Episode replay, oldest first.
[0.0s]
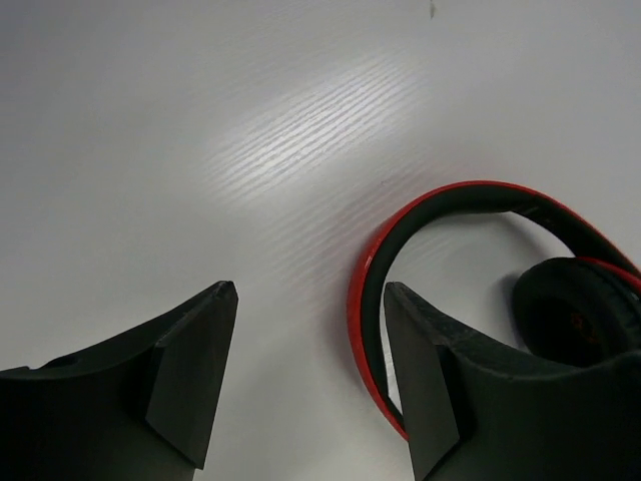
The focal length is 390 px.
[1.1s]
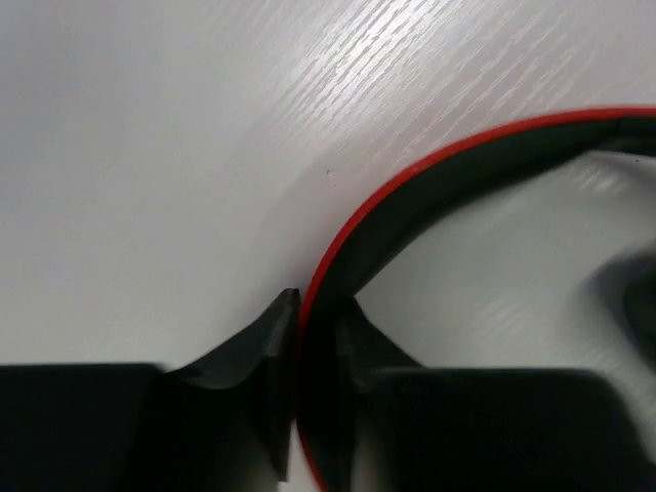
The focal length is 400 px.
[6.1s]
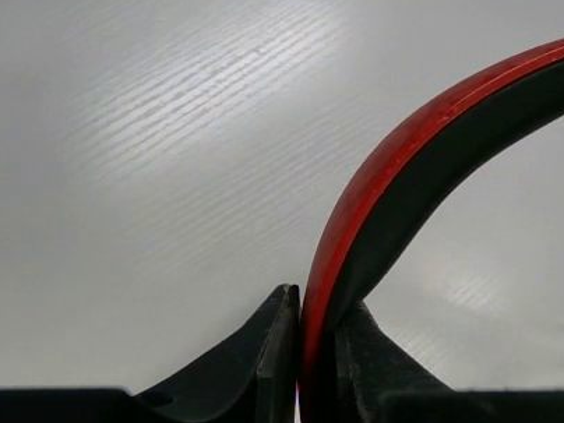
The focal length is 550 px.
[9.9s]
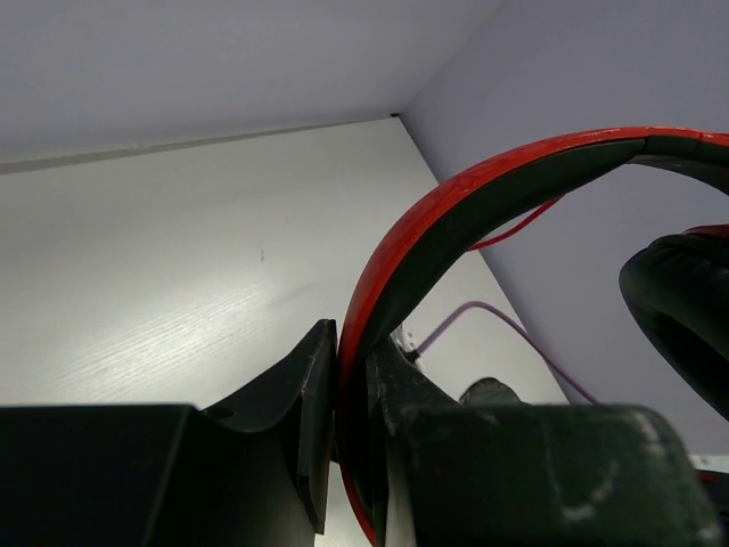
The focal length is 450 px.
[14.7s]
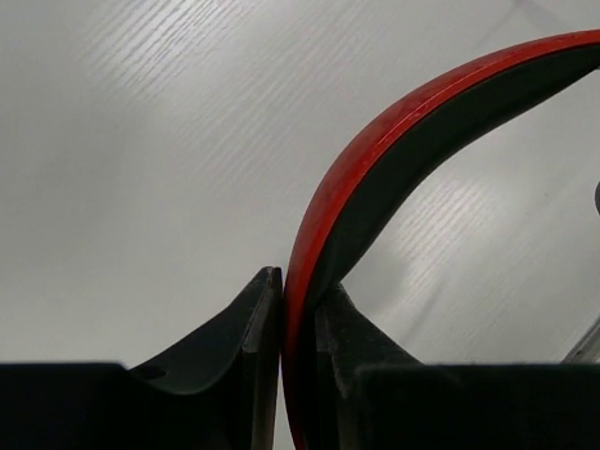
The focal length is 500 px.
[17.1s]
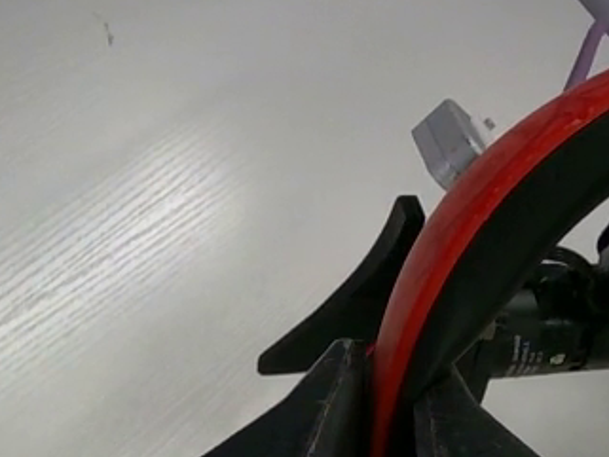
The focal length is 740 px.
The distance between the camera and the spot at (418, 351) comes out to 4.3 inches.
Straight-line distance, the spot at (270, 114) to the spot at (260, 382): 8.0 inches.
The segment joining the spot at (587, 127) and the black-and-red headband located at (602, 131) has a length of 0.1 inches.
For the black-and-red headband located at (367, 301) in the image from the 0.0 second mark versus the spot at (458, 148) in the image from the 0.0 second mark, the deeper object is the spot at (458, 148) in the image from the 0.0 second mark.
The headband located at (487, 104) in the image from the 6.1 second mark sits 4.3 inches from the camera.
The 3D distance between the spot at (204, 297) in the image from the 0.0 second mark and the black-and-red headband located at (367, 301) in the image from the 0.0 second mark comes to 4.5 inches.
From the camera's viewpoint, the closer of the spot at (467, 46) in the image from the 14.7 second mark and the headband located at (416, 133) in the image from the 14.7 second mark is the headband located at (416, 133) in the image from the 14.7 second mark.
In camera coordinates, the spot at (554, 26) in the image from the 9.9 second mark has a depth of 27.8 inches.
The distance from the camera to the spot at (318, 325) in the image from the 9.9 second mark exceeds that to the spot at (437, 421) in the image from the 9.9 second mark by 4.1 inches.
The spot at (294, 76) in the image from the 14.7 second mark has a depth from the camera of 11.6 inches.
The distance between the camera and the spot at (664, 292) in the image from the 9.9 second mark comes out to 5.3 inches.
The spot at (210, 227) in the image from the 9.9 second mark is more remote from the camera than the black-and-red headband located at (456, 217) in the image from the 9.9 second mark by 19.5 inches.
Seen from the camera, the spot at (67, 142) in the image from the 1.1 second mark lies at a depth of 5.6 inches.
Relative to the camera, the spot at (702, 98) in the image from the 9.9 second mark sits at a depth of 23.9 inches.
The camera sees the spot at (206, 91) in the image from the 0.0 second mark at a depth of 9.1 inches.
